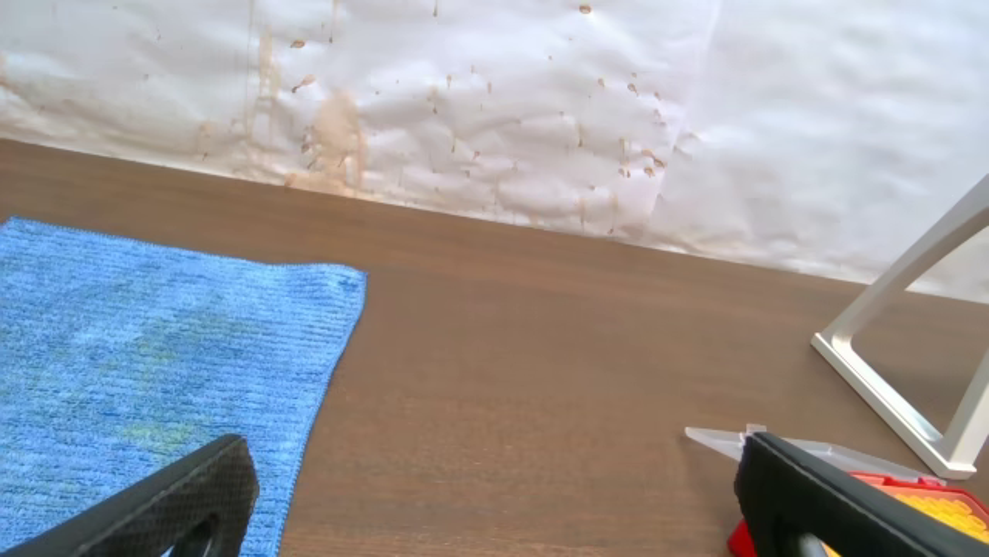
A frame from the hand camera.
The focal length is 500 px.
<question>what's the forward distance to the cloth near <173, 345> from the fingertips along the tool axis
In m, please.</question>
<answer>Looks like 0.193 m.</answer>
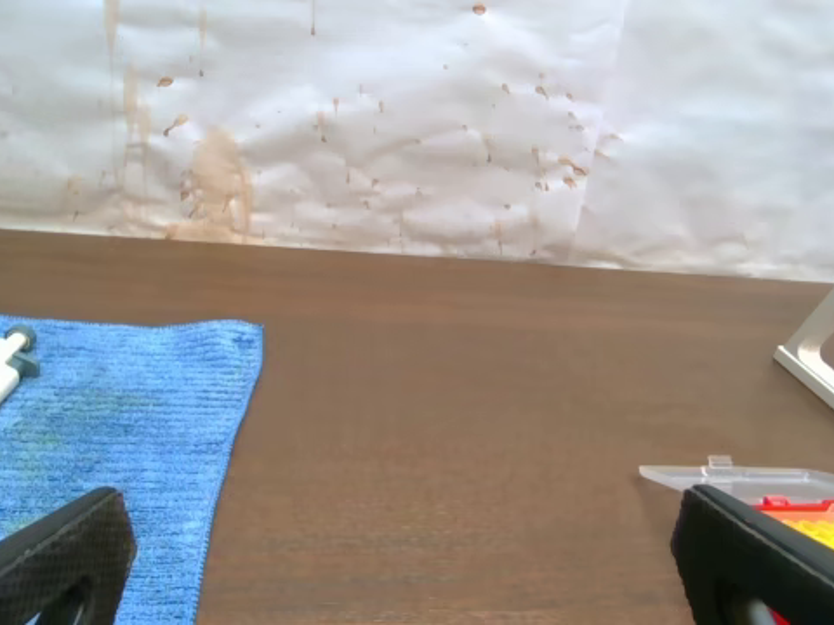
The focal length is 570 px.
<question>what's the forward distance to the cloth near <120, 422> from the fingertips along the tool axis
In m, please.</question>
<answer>Looks like 0.199 m.</answer>
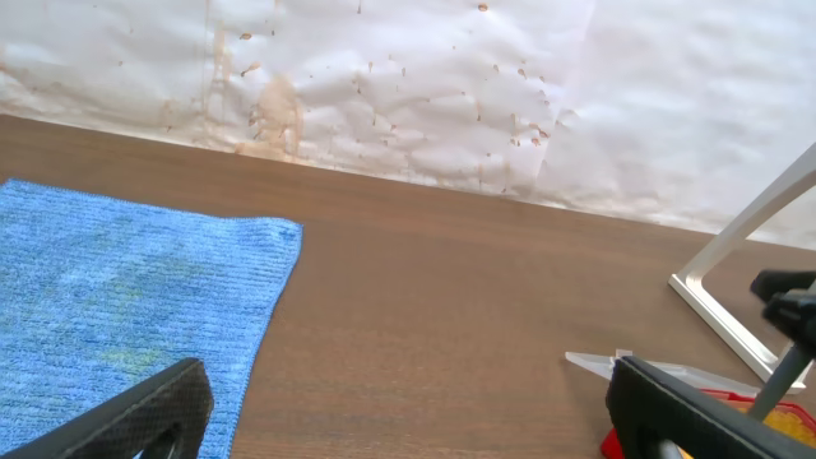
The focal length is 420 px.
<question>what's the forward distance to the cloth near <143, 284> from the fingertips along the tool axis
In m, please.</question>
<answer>Looks like 0.193 m.</answer>
